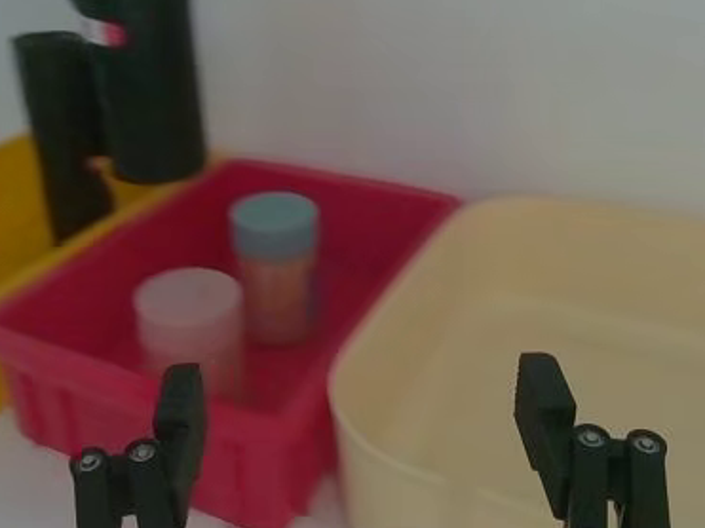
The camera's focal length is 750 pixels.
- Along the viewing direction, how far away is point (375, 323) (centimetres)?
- 35.9 centimetres
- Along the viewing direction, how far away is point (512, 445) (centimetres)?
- 39.8 centimetres
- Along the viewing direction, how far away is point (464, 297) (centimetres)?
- 48.8 centimetres
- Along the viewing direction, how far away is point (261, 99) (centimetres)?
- 54.9 centimetres
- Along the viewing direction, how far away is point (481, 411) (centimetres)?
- 41.6 centimetres
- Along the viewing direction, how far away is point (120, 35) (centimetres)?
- 32.1 centimetres
